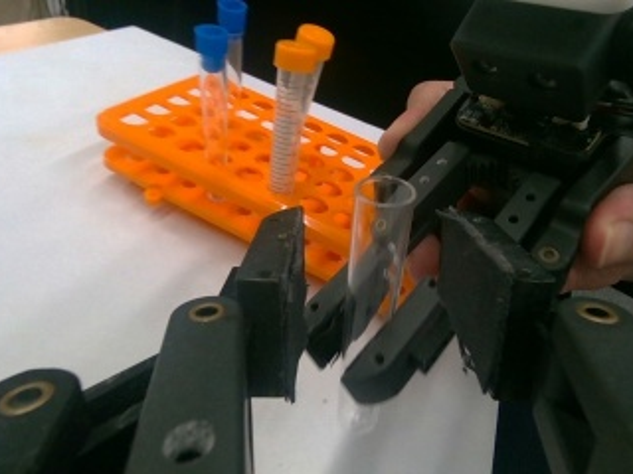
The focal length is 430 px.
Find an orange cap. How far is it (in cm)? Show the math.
Pixel: (297, 58)
Edges: (276, 52), (317, 60)
Size in the image = sqrt((317 - 276)**2 + (60 - 52)**2) = 42 px
Actual size ~ 2.1 cm
Depth = focal length * actual size / size in the image = 430 * 2.1 / 42 = 21.5 cm
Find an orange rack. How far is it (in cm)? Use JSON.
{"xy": [151, 125], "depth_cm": 28.0}
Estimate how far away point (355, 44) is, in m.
1.002
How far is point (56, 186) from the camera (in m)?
0.285
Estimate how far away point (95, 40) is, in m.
0.464
